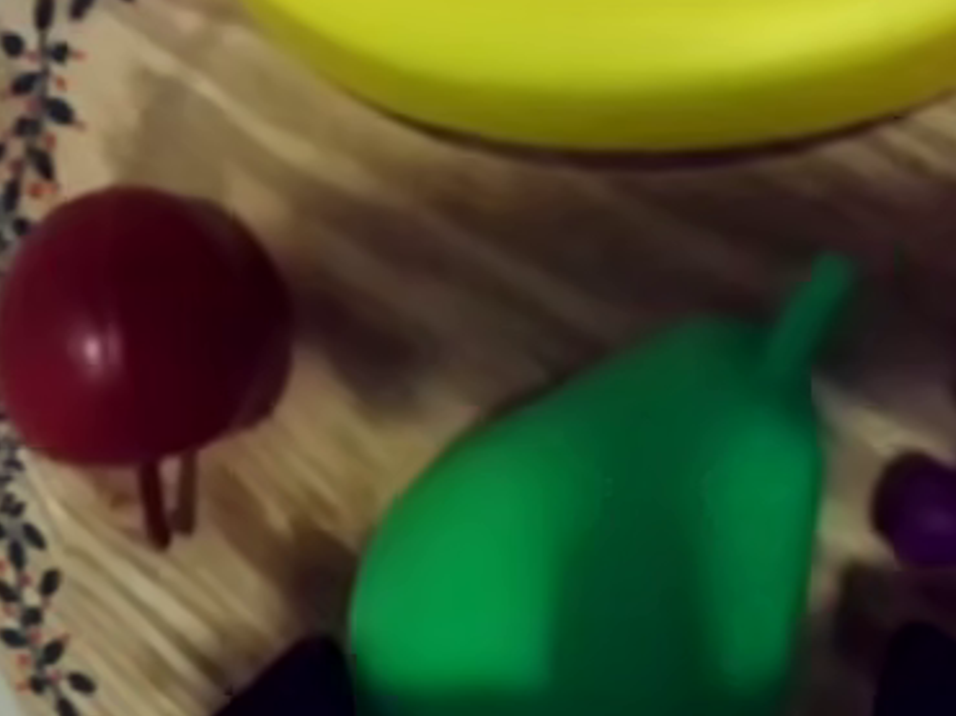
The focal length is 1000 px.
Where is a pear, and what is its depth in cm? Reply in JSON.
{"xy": [590, 598], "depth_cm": 12.1}
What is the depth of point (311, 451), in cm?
18.7
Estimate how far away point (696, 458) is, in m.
0.126
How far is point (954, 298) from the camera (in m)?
0.159
